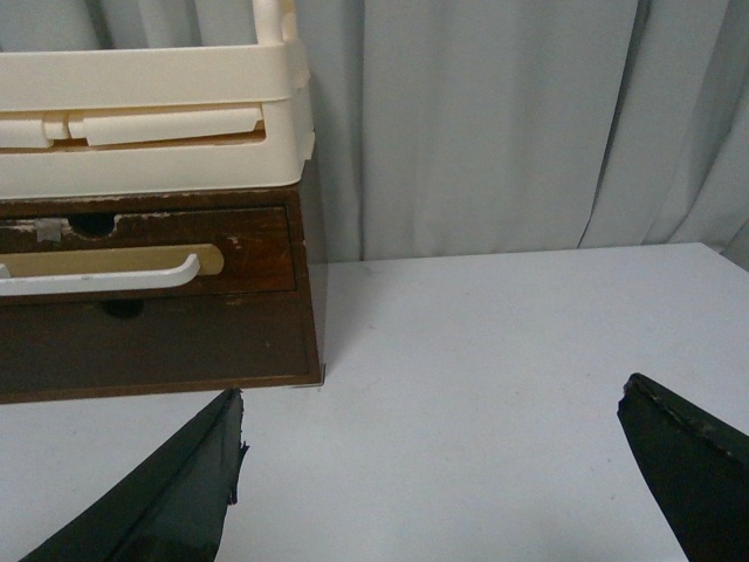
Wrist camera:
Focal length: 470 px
**Question:** Right or left: which way to slide the gripper toward the handle @ x=183, y=274?
**Answer:** left

**Question:** Measured only along the gripper's pointing direction, how far away from the fingertips is the handle @ x=183, y=274 (meters)? Digits only.
**Answer:** 0.264

